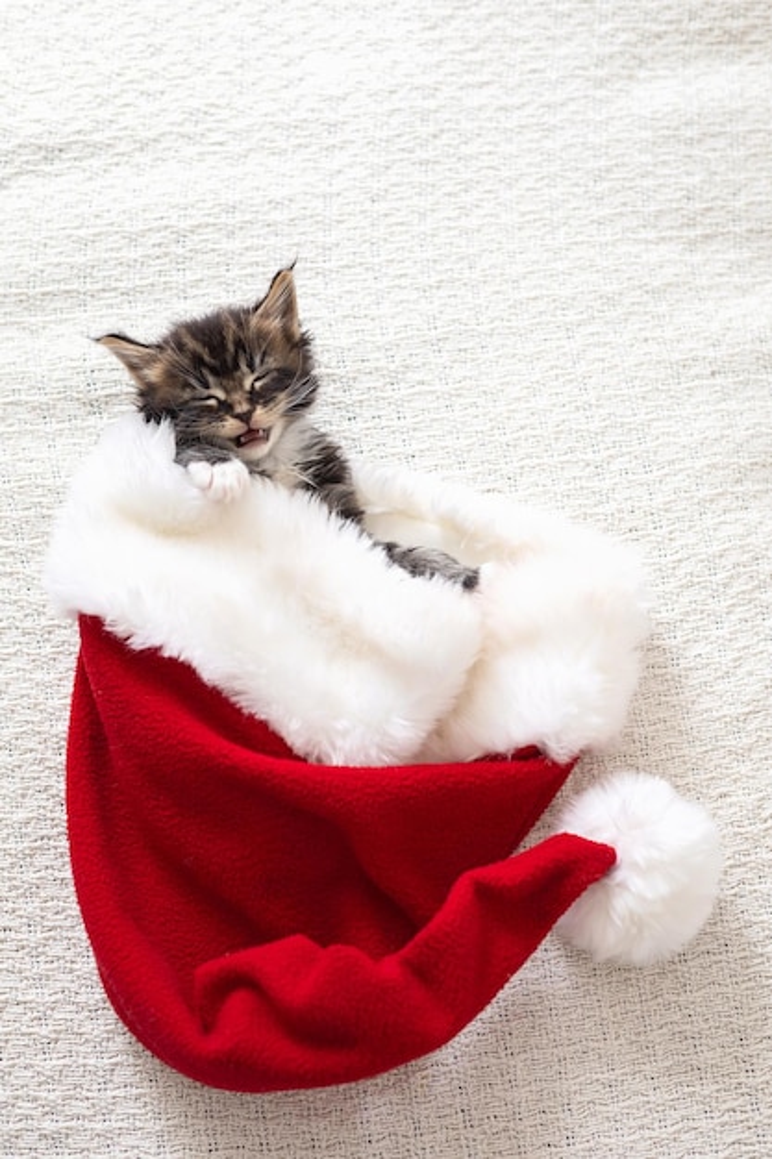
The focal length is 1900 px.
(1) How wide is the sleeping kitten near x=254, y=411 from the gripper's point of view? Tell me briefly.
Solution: Just about 7.8 cm.
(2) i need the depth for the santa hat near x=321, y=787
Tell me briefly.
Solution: 76.0 cm from the camera.
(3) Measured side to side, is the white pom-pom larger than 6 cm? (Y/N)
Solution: Y
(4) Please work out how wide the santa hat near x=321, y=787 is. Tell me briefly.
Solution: Around 28.9 cm, I'd say.
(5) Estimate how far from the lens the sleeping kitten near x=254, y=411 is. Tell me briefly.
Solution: Looks like 81.1 cm.
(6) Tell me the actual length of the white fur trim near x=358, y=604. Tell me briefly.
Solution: Estimated 24.4 cm.
